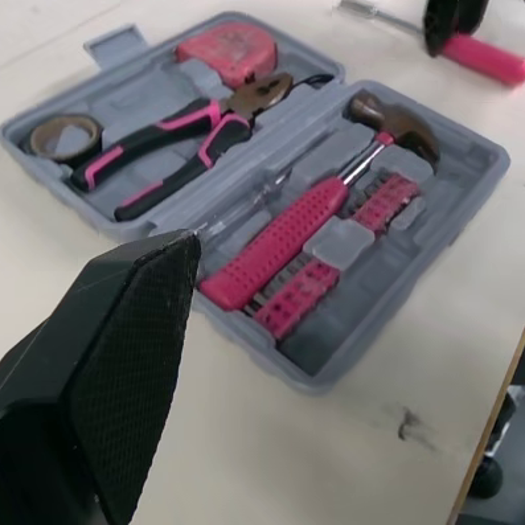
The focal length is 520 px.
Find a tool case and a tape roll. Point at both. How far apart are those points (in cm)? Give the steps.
Tool case: at (303, 140), depth ≈ 32.2 cm
Tape roll: at (69, 140), depth ≈ 31.1 cm
Difference in the image plane ≈ 14.0 cm
Depth difference = 32.2 - 31.1 = 1.1 cm
Straight-line distance = √(difference in the image plane² + depth difference²) = √(14.0² + 1.1²) = 14.0 cm
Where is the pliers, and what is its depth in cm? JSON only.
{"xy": [228, 118], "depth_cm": 32.5}
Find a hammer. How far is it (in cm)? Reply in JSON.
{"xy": [281, 241], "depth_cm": 27.1}
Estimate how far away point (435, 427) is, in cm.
23.2
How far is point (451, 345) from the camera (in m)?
0.258
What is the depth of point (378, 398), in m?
0.236
